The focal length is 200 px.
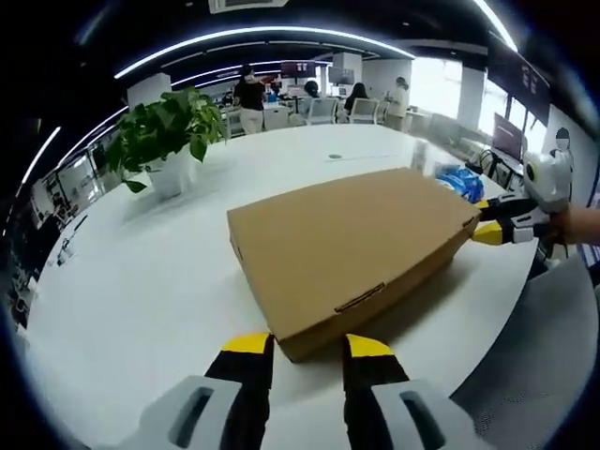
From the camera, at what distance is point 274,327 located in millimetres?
114

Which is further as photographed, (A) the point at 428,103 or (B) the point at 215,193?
(A) the point at 428,103

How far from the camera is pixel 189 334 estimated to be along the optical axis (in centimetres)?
18.9

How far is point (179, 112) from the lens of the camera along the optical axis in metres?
0.298

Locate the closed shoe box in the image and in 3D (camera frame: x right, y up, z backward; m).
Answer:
[352,248], at (0.033, -0.004, -0.152)

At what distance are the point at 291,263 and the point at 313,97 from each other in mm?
2733

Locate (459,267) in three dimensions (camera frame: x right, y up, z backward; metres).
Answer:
(0.240, -0.038, -0.248)

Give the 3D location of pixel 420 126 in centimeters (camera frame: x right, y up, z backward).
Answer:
(246.3, 261.3, -330.1)

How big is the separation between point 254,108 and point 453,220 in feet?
9.140

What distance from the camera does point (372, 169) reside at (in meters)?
0.502

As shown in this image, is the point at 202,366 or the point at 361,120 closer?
the point at 202,366

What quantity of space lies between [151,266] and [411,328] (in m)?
0.406

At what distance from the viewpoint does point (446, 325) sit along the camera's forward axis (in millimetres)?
185

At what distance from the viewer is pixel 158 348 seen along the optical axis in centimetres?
16.8

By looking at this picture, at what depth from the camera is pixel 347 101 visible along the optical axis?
2342 mm

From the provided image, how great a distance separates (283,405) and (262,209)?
0.196m

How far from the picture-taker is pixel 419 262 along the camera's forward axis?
149 mm

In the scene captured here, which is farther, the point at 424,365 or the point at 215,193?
the point at 215,193
